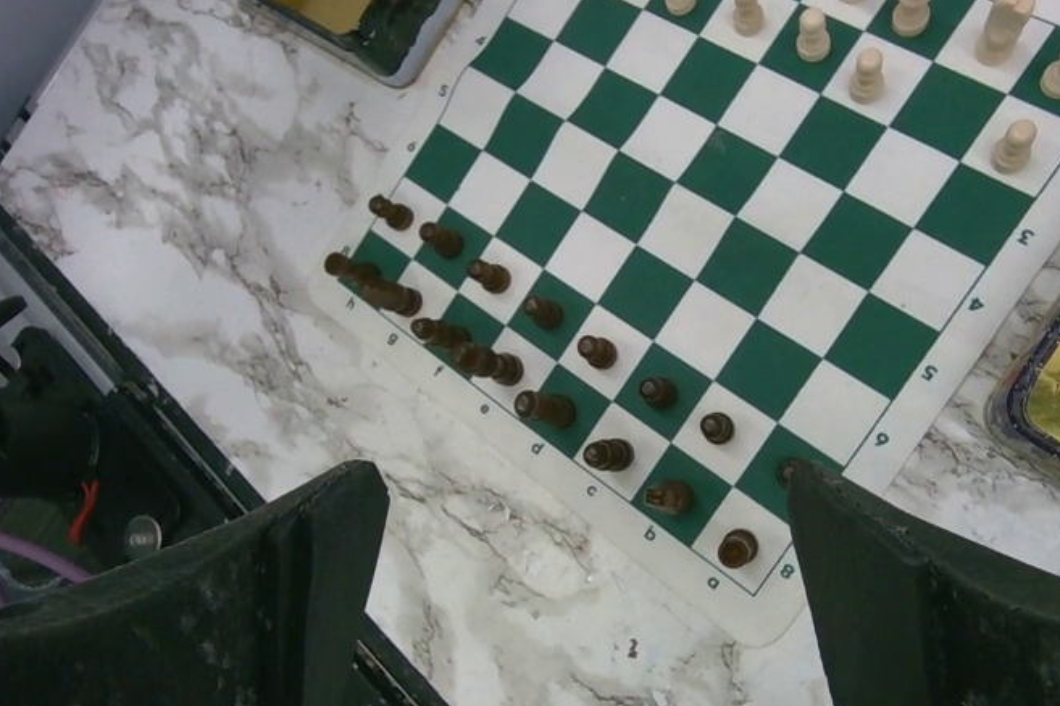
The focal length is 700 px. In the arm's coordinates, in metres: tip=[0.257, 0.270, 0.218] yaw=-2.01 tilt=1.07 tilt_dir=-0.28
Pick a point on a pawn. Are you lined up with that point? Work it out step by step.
Pawn: pixel (1014, 144)
Spot straight below the gripper: (719, 492)
Offset right in the picture ≈ 0.136 m
Offset up in the picture ≈ 0.143 m
Picture right, in the arm's axes = (cos(yaw), sin(yaw)) = (cos(-2.01), sin(-2.01)) = (-0.425, -0.905)
Picture up, in the arm's axes = (-sin(yaw), cos(yaw)) = (0.905, -0.425)
Move = offset right × picture right + offset up × picture up = 0.136 × (-0.425, -0.905) + 0.143 × (0.905, -0.425) = (0.072, -0.184) m
New position = tip + move = (0.257, 0.270) + (0.072, -0.184) = (0.329, 0.086) m
Distance to move = √(0.072² + (-0.184)²) = 0.198 m
Lined up (within 0.02 m)? 0.198 ≥ 0.02, so no
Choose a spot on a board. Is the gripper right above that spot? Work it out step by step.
Board: pixel (781, 232)
Spot straight below the gripper: (719, 492)
Offset right in the picture ≈ 0.037 m
Offset up in the picture ≈ 0.124 m
Picture right, in the arm's axes = (cos(yaw), sin(yaw)) = (cos(-2.01), sin(-2.01)) = (-0.425, -0.905)
Picture up, in the arm's axes = (-sin(yaw), cos(yaw)) = (0.905, -0.425)
Move = offset right × picture right + offset up × picture up = 0.037 × (-0.425, -0.905) + 0.124 × (0.905, -0.425) = (0.096, -0.086) m
New position = tip + move = (0.257, 0.270) + (0.096, -0.086) = (0.353, 0.184) m
Distance to move = √(0.096² + (-0.086)²) = 0.129 m
Lined up (within 0.02 m)? 0.129 ≥ 0.02, so no
